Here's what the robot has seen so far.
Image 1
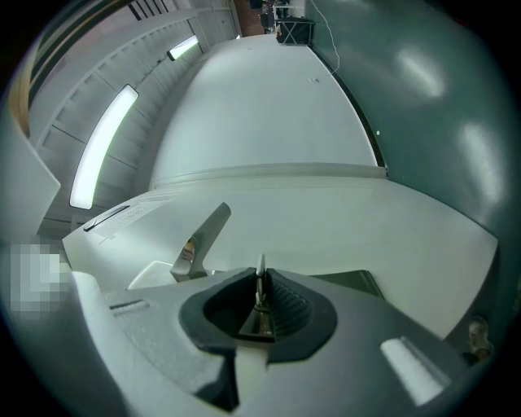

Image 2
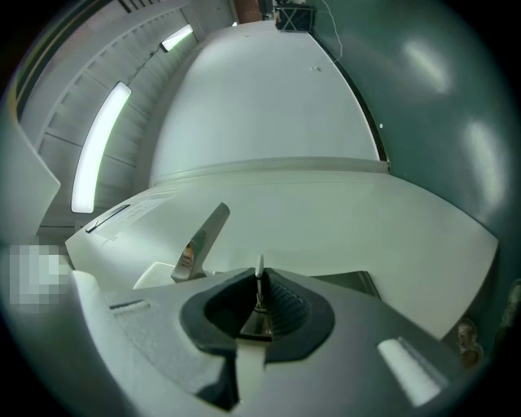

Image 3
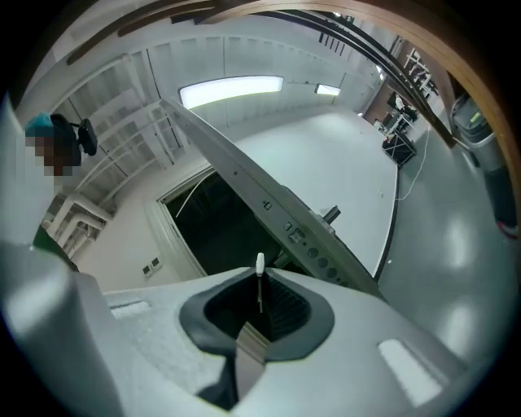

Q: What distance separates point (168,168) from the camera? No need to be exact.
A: Approx. 1.08 m
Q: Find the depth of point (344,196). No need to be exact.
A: Approx. 1.22 m
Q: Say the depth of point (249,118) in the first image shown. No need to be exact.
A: Approx. 0.99 m
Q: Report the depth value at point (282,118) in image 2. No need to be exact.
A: Approx. 0.87 m
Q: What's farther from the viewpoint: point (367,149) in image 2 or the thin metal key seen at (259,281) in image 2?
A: Point (367,149) in image 2
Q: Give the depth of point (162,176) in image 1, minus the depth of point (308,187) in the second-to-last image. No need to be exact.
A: 0.33 m
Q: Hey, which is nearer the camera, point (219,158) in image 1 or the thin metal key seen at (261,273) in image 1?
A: The thin metal key seen at (261,273) in image 1
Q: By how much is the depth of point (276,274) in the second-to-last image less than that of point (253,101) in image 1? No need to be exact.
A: 0.93 m
